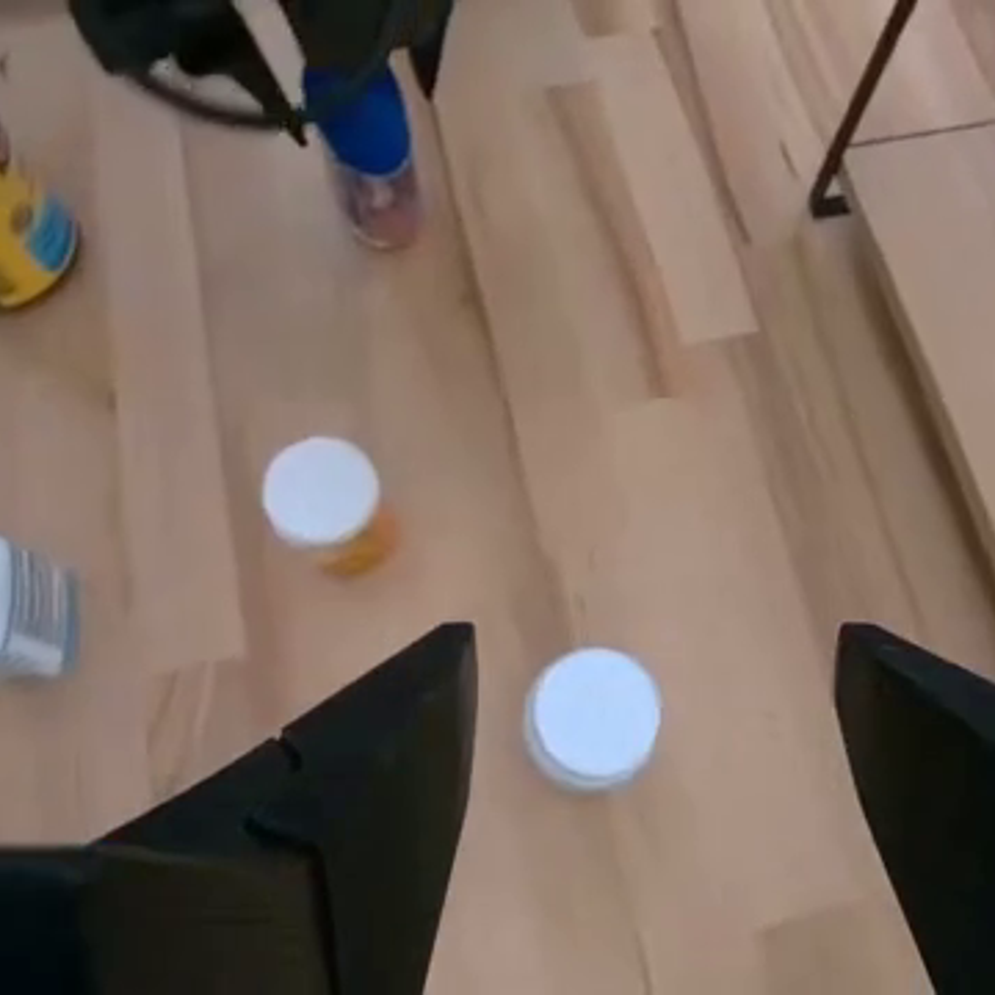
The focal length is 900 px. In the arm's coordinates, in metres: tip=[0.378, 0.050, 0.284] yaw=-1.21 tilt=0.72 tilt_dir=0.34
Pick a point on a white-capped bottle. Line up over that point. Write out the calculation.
White-capped bottle: pixel (595, 717)
Going straight down, the gripper lands at: (599, 775)
Offset right in the picture ≈ -0.001 m
Offset up in the picture ≈ 0.019 m
Picture right, in the arm's axes = (cos(yaw), sin(yaw)) = (cos(-1.21), sin(-1.21)) = (0.353, -0.936)
Picture up, in the arm's axes = (-sin(yaw), cos(yaw)) = (0.936, 0.353)
Move = offset right × picture right + offset up × picture up = -0.001 × (0.353, -0.936) + 0.019 × (0.936, 0.353) = (0.017, 0.008) m
Goal = tip + move = (0.378, 0.050) + (0.017, 0.008) = (0.395, 0.058) m
Distance to move = √(0.017² + 0.008²) = 0.019 m
Lined up to begin with (within 0.02 m)? 0.019 < 0.02, so yes
